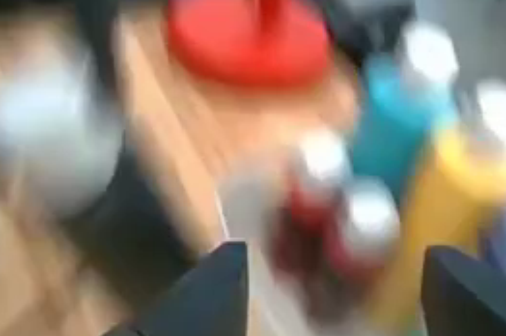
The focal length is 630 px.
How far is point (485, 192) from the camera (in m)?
0.29
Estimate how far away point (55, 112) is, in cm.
13.8
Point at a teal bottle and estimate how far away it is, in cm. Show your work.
Location: (410, 78)
Opposite edges: (366, 102), (451, 119)
Apparent size = √((451 − 366)² + (119 − 102)²) = 87 px
Real size ≈ 4.4 cm
Depth = focal length × real size ÷ apparent size = 630 × 4.4 ÷ 87 = 31.9 cm
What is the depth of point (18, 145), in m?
0.14
